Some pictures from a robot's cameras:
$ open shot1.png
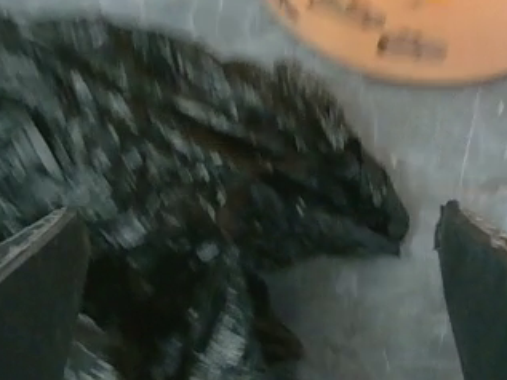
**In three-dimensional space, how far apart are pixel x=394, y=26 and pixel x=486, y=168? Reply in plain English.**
roughly 0.092 m

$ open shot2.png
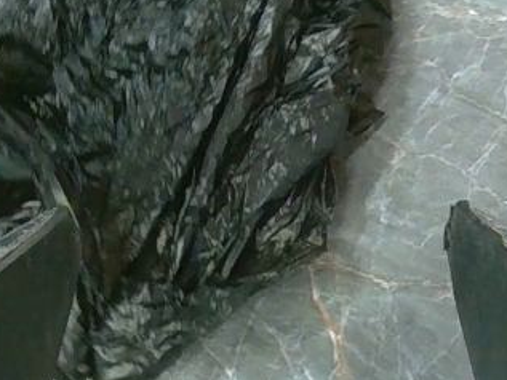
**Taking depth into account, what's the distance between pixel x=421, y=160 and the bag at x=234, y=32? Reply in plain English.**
0.094 m or so.

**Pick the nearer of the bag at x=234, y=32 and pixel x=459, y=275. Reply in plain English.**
Pixel x=459, y=275, it seems.

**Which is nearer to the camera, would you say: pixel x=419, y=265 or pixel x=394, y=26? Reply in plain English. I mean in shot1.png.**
That's pixel x=394, y=26.

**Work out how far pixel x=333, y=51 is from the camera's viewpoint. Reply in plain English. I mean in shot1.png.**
Roughly 0.323 m.

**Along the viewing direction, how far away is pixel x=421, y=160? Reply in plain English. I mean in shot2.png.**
About 0.287 m.

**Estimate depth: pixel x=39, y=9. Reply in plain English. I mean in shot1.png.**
That's 0.399 m.

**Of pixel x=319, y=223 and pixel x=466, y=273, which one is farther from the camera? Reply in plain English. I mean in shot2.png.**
I'd go with pixel x=319, y=223.

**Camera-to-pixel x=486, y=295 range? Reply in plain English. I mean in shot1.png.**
Looks like 0.121 m.

